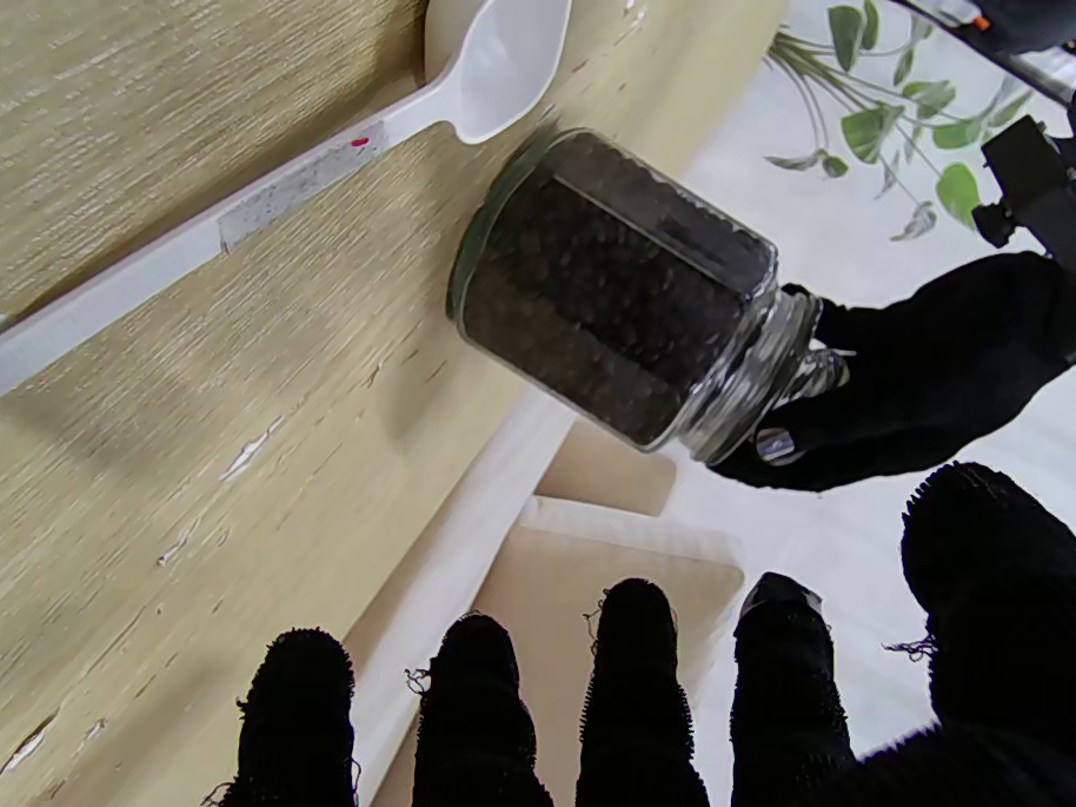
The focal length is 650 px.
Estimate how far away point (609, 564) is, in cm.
59.1
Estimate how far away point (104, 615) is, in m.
0.183
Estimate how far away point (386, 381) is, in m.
0.286
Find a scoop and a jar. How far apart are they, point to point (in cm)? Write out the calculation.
Scoop: pixel (492, 37), depth ≈ 17.0 cm
Jar: pixel (617, 296), depth ≈ 26.1 cm
Offset across the image ≈ 6.1 cm
Depth offset = 26.1 - 17.0 = 9.1 cm
Straight-line distance = √(offset across the image² + depth offset²) = √(6.1² + 9.1²) = 11.0 cm
